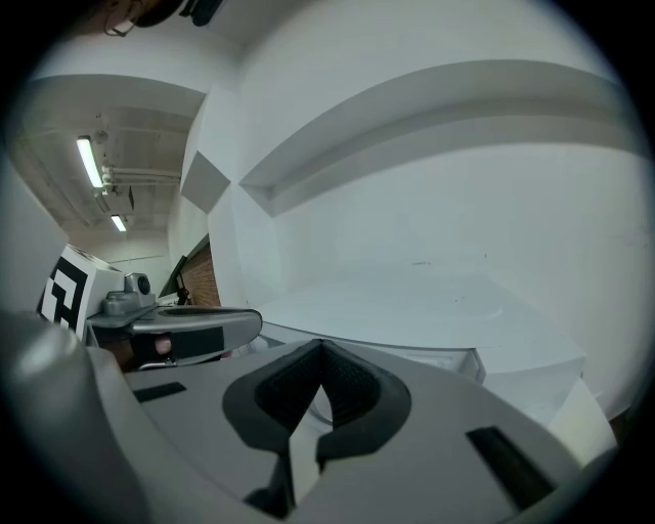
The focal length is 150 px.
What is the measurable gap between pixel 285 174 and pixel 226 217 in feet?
1.02

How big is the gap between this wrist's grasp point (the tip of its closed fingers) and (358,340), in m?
0.06

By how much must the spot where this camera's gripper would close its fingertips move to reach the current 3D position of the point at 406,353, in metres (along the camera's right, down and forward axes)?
(0.075, 0.026, 0.006)

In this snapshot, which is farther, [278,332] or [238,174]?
[238,174]

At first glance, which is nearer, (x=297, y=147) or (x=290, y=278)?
(x=297, y=147)

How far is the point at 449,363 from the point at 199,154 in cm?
86.2

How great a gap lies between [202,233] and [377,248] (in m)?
1.28

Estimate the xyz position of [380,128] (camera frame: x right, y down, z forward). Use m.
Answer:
(0.161, -0.410, 0.373)

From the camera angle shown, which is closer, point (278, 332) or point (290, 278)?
point (278, 332)

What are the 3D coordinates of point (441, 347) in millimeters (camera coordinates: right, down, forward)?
(91, 68, 98)

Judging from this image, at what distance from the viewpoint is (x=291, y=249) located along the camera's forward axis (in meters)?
0.63

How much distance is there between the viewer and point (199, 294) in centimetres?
183.9

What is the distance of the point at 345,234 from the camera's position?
0.49 metres

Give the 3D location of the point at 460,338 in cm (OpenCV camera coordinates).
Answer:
(11.2, 6.5, 9.9)

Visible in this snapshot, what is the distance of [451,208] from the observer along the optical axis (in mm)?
315

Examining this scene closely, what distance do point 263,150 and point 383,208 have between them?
17.61 inches

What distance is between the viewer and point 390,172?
1.267ft

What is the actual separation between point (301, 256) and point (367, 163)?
15.99 inches

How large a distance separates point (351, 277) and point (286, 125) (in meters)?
0.53

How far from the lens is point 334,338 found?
152 mm

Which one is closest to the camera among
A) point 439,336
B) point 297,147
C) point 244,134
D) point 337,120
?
point 439,336

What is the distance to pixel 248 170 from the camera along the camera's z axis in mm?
507

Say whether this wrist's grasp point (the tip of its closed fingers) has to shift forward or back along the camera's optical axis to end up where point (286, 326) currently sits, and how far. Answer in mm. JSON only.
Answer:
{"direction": "forward", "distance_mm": 91}

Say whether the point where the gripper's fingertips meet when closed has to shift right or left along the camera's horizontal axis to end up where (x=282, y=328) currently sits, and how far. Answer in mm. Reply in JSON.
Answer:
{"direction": "left", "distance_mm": 55}

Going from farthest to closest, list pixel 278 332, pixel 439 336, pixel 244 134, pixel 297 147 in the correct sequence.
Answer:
pixel 244 134 > pixel 297 147 > pixel 278 332 > pixel 439 336

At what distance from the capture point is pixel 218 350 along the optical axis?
0.294ft

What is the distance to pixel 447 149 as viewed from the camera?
0.952ft
